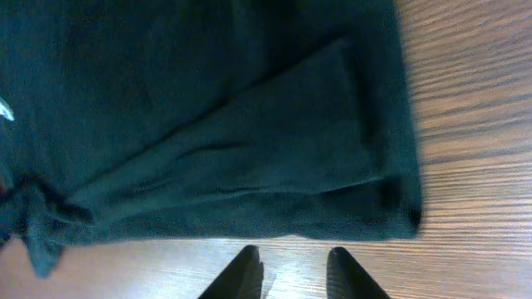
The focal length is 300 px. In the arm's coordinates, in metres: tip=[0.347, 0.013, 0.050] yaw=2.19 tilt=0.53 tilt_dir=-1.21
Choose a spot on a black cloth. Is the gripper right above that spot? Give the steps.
Black cloth: at (206, 100)
Going straight down, the gripper lands at: (353, 194)
Gap right in the image ≈ -0.090 m
Gap up in the image ≈ 0.038 m
Image right, in the arm's axes = (cos(yaw), sin(yaw)) = (cos(2.19), sin(2.19)) = (-0.580, 0.814)
Image up, in the arm's axes = (-sin(yaw), cos(yaw)) = (-0.814, -0.580)
Move = gap right × image right + gap up × image up = -0.090 × (-0.580, 0.814) + 0.038 × (-0.814, -0.580) = (0.021, -0.095) m
New position = tip + move = (0.347, 0.013) + (0.021, -0.095) = (0.368, -0.082) m
Length of the move = √(0.021² + (-0.095)²) = 0.097 m
Lined up (within 0.02 m)? 0.097 ≥ 0.02, so no
